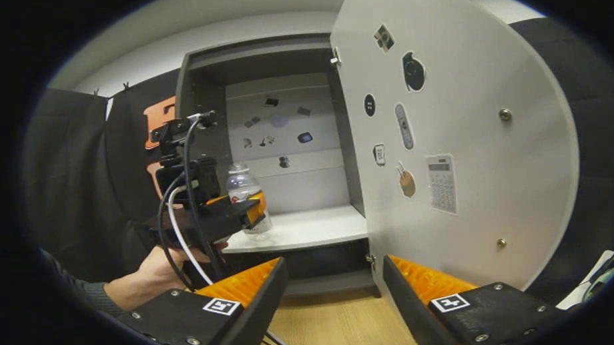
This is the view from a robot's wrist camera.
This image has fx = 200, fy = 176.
Q1. How far into the scene is the cabinet door at (x=464, y=133), counting from the camera in cm?
A1. 10.8

Q2. Need depth of the wooden table at (x=337, y=334) from the camera. I need it in cm.
A2. 37.0

Q3. Straight-line distance, the cabinet door at (x=464, y=133) to the wooden table at (x=337, y=334) in cm?
A3. 60.5

Q4. Guess how far point (x=495, y=173) is from the lens. I need it in cm.
A4. 8.3

Q5. For this image, determine the depth of the white shelf at (x=303, y=233). I need it in cm.
A5. 52.6

Q6. Are the camera and point (x=320, y=147) more than 200 centimeters apart? Answer yes or no.
A6. no

Q7. Who's closer to the camera, point (x=275, y=323) or point (x=404, y=225)?
A7. point (x=404, y=225)

